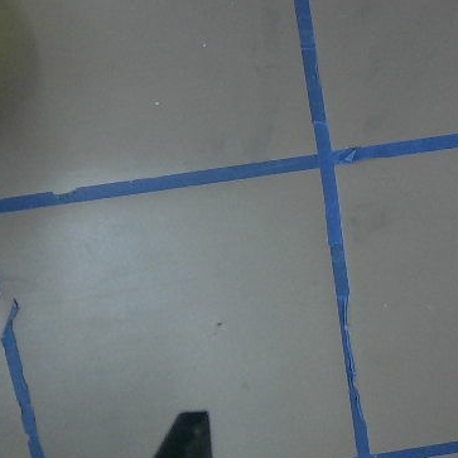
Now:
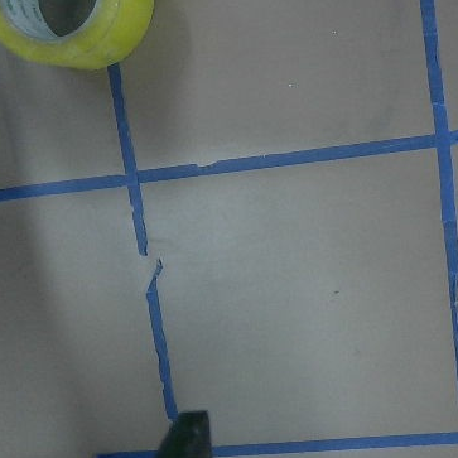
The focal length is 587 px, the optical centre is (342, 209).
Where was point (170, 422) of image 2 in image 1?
out of view
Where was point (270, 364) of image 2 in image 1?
[150, 405]
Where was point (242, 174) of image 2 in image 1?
[107, 202]
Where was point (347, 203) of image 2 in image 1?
[227, 230]
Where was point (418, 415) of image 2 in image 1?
[311, 445]
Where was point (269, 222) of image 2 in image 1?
[140, 253]
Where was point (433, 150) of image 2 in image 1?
[316, 171]
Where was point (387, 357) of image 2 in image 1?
[277, 388]
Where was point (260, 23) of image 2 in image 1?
[119, 34]
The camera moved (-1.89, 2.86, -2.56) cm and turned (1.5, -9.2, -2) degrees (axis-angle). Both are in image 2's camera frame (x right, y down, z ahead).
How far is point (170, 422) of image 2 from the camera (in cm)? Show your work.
Same point in image 1: out of view, so can't triangulate
Depth ~ 50.1 cm
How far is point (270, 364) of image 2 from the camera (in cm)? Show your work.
Same point in image 1: (150, 405)
Lens distortion: small
With the camera's turn undone = (150, 405) rotated by (-1.5, 9.2, 2) degrees = (242, 409)
Parallax in y = 409 - 364 = 45 px
Pixels from centre = 409 - 209 = 200 px
Depth = (focal length * move down - pixels from centre * move ahead) / parallax = (587 * 2.86 - 200 * (-2.56)) / 45 = (1678.82 - (-512)) / 45 = 2190.82 / 45 = 48.7 cm
